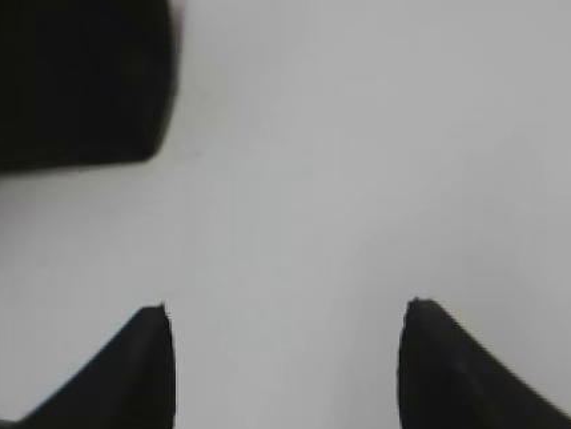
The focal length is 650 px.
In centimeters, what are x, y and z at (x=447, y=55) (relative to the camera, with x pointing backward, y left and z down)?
(-44.5, -11.0, -10.8)

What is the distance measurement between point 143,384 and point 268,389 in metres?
0.251

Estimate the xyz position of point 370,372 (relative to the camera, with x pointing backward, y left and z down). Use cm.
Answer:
(-33.7, -4.4, 8.2)

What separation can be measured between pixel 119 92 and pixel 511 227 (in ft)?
0.786

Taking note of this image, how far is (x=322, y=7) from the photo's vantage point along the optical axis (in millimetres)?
485

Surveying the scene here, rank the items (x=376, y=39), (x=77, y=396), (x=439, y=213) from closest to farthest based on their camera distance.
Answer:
(x=77, y=396) < (x=439, y=213) < (x=376, y=39)

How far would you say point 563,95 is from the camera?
41.5cm

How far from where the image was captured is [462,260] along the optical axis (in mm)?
363

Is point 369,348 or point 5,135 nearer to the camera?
point 369,348

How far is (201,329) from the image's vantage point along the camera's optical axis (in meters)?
0.361

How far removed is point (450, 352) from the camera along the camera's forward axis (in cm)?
9.7

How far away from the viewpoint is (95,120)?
1.299 feet

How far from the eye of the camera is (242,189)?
1.338 feet

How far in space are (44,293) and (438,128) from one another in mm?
260

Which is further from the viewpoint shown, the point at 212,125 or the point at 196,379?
the point at 212,125

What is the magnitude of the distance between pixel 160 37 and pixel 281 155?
0.115 meters

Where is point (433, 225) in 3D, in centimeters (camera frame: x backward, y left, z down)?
(-37.7, -8.6, 0.7)

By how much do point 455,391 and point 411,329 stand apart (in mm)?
21

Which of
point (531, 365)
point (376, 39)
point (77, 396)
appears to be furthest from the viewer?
point (376, 39)

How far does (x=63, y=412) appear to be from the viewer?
0.272 feet

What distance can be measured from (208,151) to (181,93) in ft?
0.185

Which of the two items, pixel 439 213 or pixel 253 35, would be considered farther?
pixel 253 35

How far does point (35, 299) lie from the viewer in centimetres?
38.5
